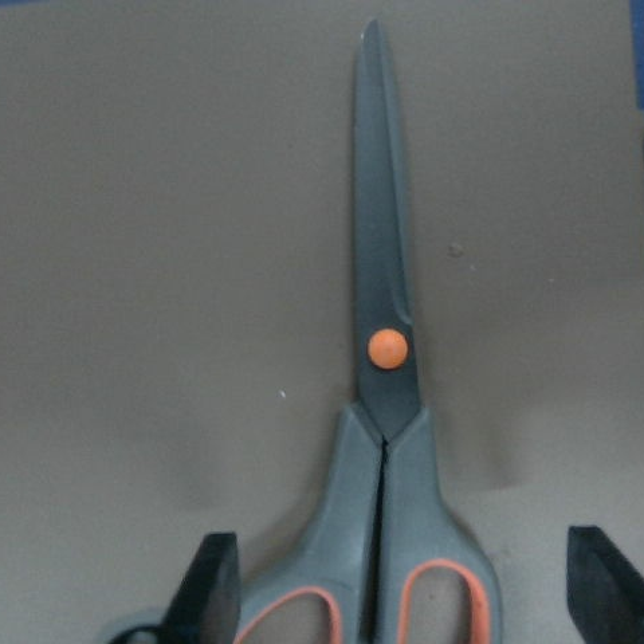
Question: Operator question: how far should I jog the arm left/right and up/down to center on the blade at column 387, row 392?
Answer: 0.3 centimetres left, 4.0 centimetres up

Question: Along the approach vector, what's the offset from the TCP to the blade at column 387, row 392?
Answer: 0.6 centimetres

